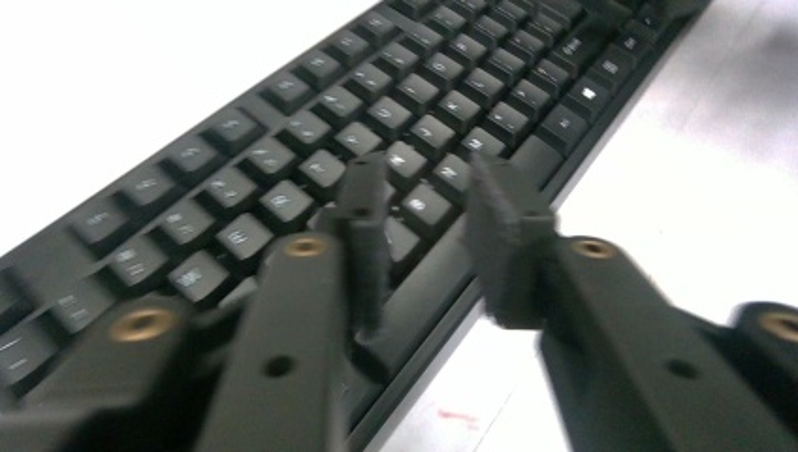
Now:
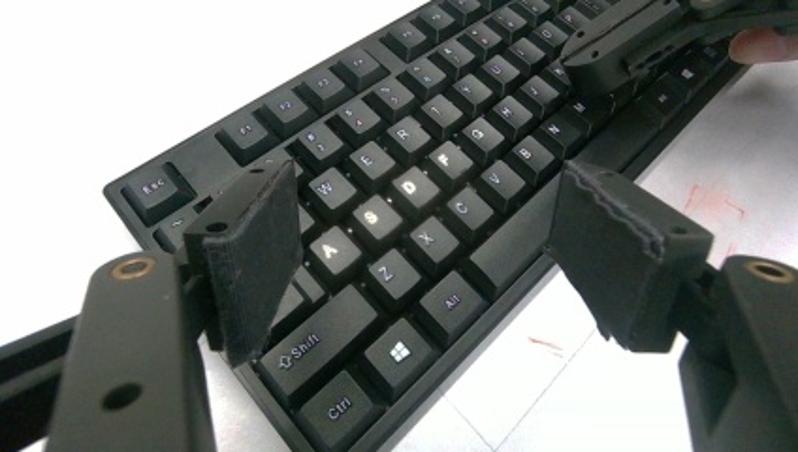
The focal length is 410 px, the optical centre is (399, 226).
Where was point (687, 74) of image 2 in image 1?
[589, 93]
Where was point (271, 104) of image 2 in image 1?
[129, 186]
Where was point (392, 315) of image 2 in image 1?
hidden
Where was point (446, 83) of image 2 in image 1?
[330, 135]
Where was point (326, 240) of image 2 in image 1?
hidden
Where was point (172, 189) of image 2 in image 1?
[4, 303]
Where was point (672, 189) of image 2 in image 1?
[588, 216]
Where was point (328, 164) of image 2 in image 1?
[195, 247]
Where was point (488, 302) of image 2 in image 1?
[383, 384]
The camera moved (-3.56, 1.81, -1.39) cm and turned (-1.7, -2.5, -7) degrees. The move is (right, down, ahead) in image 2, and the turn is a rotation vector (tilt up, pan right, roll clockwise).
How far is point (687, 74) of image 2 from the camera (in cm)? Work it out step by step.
Same point in image 1: (589, 93)
Lens distortion: small
Without the rotation = (589, 93) rotated by (1.7, 2.5, 7) degrees = (629, 102)
Parallax in x = 629 - 687 = -58 px
Pixels from centre = 629 - 399 = 230 px
Depth = (focal length · move right - pixels from centre · move ahead) / parallax = (410 · (-3.56) - 230 · (-1.39)) / (-58) = (-1459.6 - (-319.7)) / (-58) = -1139.9 / (-58) = 19.7 cm
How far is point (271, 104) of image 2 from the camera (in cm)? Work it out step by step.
Same point in image 1: (129, 186)
Lens distortion: small
Without the rotation = (129, 186) rotated by (1.7, 2.5, 7) degrees = (160, 144)
Parallax in x = 160 - 271 = -111 px
Pixels from centre = 160 - 399 = -239 px
Depth = (focal length · move right - pixels from centre · move ahead) / parallax = (410 · (-3.56) - (-239) · (-1.39)) / (-111) = (-1459.6 - 332.21) / (-111) = -1791.81 / (-111) = 16.1 cm
